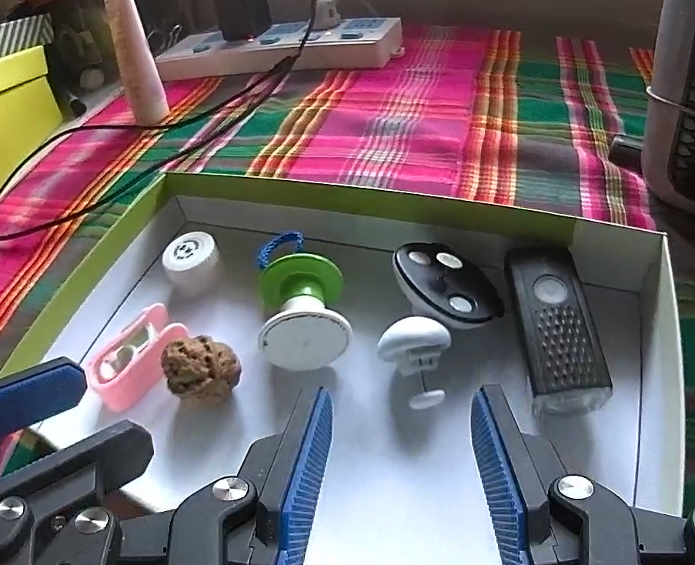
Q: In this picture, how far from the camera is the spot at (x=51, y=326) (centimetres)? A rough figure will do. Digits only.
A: 18
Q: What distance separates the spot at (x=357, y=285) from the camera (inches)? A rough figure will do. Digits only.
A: 8
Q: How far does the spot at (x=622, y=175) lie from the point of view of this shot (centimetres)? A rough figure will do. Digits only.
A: 22
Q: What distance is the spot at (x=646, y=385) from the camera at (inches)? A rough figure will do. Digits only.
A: 6
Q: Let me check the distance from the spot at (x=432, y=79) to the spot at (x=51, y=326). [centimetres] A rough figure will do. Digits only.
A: 31
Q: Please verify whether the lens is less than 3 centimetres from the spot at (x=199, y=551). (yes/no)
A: no
